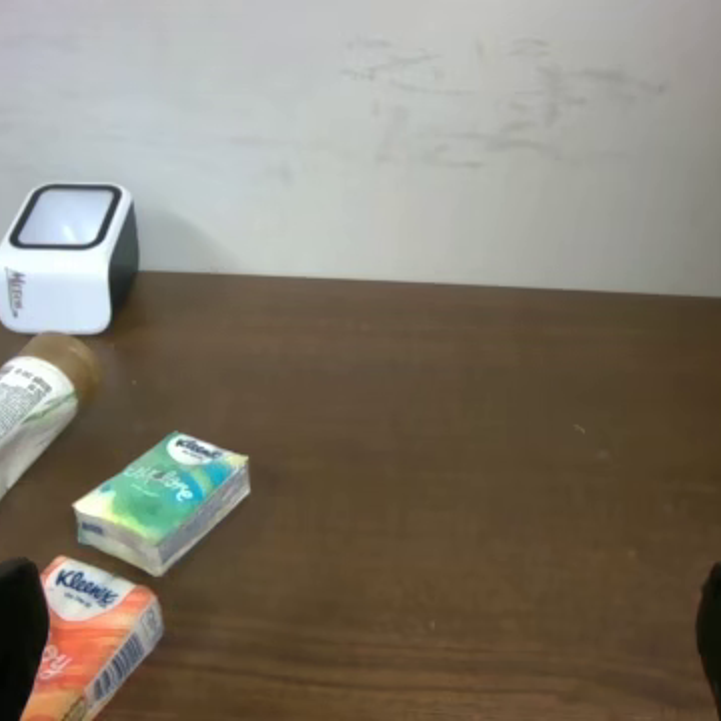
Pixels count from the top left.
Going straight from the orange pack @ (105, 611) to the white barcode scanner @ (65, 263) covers 31.0 cm.
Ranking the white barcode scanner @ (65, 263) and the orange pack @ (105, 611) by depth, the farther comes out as the white barcode scanner.
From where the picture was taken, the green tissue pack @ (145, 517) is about 30.4 cm away.
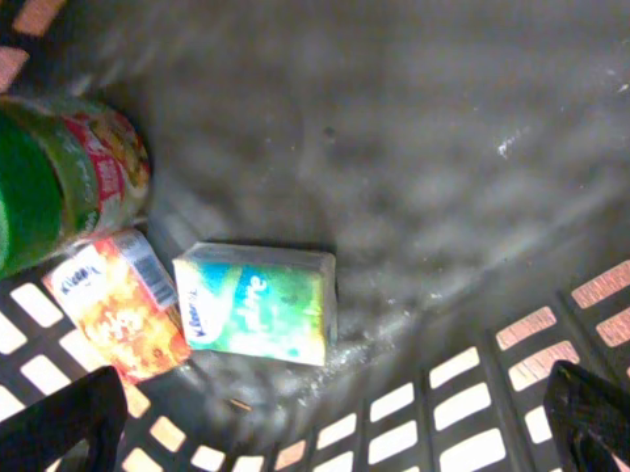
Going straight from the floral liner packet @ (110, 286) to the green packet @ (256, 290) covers 8.0 cm.
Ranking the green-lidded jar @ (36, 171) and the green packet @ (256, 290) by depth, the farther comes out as the green packet.
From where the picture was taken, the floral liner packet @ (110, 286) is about 21.5 cm away.
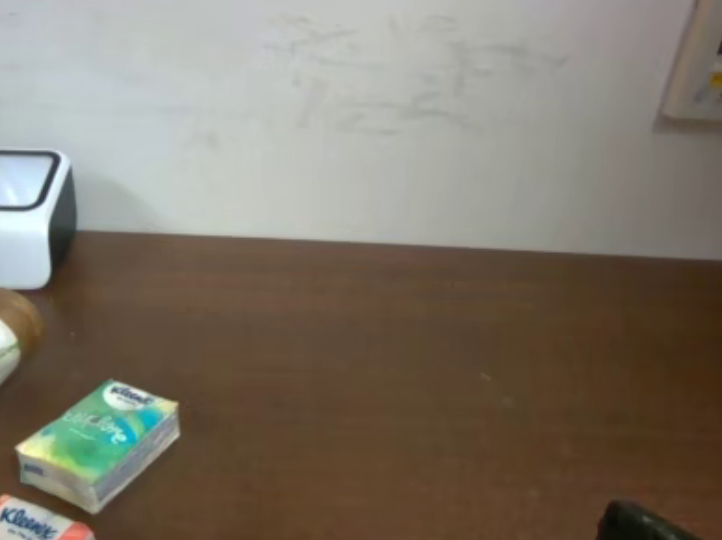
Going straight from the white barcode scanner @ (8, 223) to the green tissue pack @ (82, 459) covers 26.6 cm.
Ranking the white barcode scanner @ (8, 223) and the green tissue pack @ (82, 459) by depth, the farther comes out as the white barcode scanner.
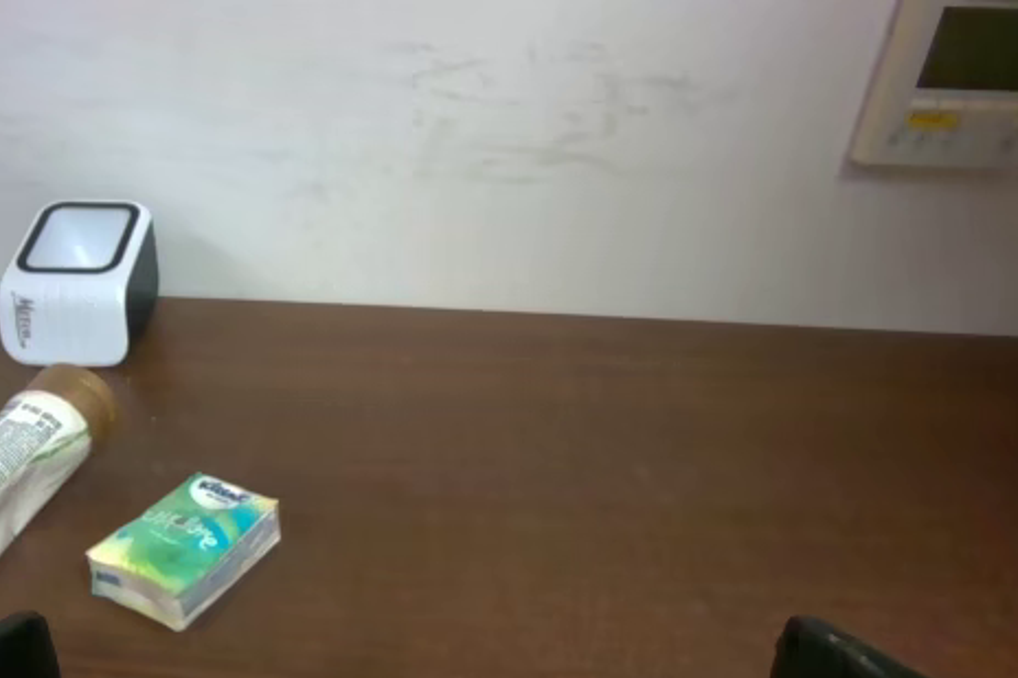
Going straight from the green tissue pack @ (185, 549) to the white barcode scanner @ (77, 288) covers 25.9 cm.
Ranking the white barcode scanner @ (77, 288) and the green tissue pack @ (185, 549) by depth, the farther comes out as the white barcode scanner.
